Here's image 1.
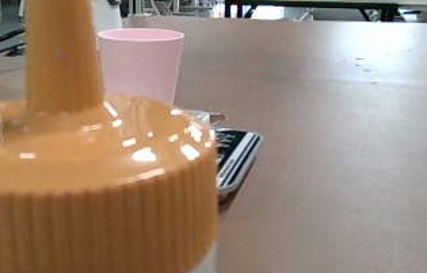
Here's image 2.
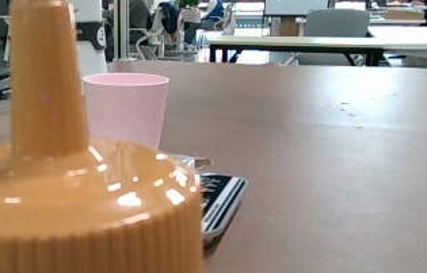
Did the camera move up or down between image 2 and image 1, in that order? down
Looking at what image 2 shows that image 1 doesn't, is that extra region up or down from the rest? up
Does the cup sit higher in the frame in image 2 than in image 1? no
